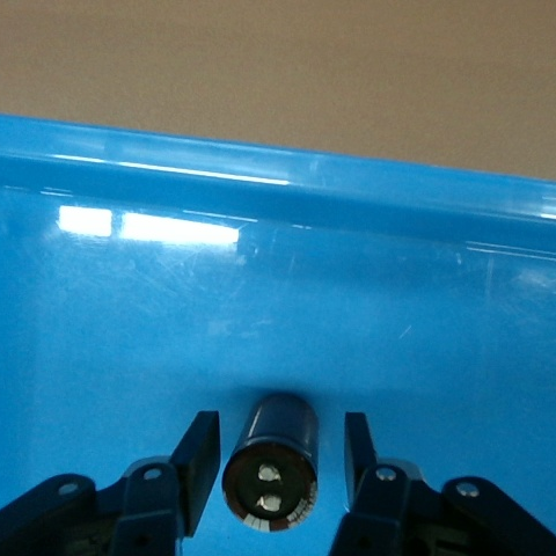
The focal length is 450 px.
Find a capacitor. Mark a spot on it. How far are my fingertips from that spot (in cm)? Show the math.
Where the fingertips would meet: at (280, 452), depth ≈ 16.4 cm
Capacitor: at (270, 477), depth ≈ 14.0 cm
Ahead = object depth − fingertip depth = 14.0 − 16.4 = -2.4 cm
Right of the fingertips ≈ -0.2 cm
Down from the fingertips ≈ -0.1 cm
Distance = √(ahead² + right² + down²) = √((-2.4)² + (-0.2)² + (-0.1)²) = 2.4 cm
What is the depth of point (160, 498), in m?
0.104
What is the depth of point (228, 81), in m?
0.174
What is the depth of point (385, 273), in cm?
17.8
